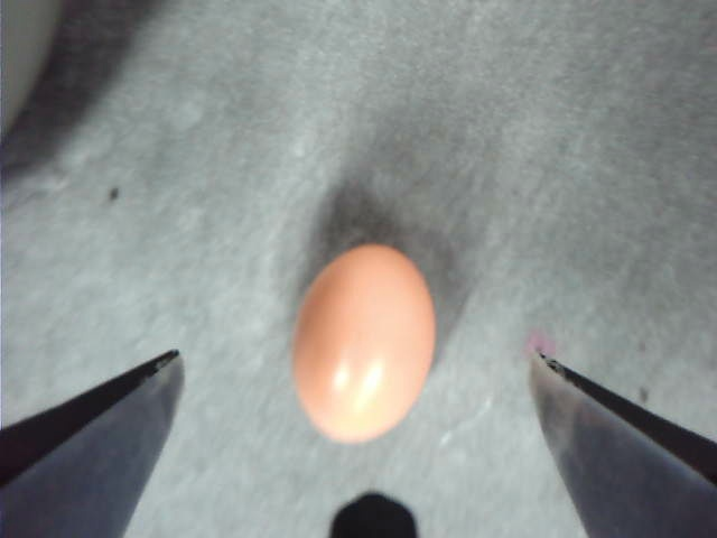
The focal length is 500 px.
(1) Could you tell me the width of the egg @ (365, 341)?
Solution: The egg @ (365, 341) measures 43mm across.
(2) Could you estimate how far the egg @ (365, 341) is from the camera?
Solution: Looking through the camera, the egg @ (365, 341) is about 145mm away.
